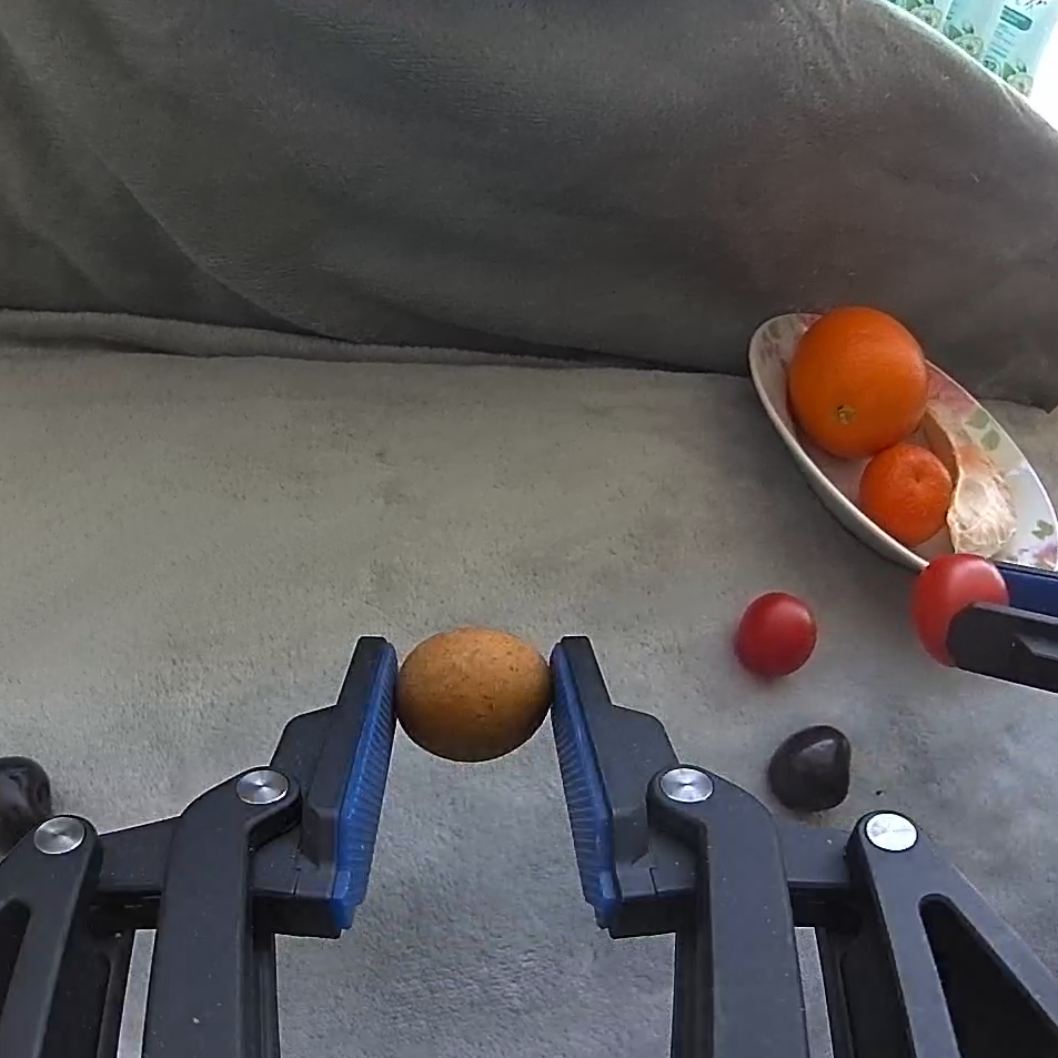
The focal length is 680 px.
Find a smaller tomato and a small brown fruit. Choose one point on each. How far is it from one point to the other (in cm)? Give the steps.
Smaller tomato: pixel (777, 633), depth ~ 18.5 cm
Small brown fruit: pixel (474, 694), depth ~ 10.8 cm
Offset across the image ~ 9.0 cm
Depth offset = 18.5 - 10.8 = 7.7 cm
Distance = sqrt(offset across the image**2 + depth offset**2) = sqrt(9.0**2 + 7.7**2) = 11.8 cm
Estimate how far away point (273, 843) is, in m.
0.073
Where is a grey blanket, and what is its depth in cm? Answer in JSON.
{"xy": [155, 522], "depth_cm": 18.9}
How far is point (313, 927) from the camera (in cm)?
6.6
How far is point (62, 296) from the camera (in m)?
0.226
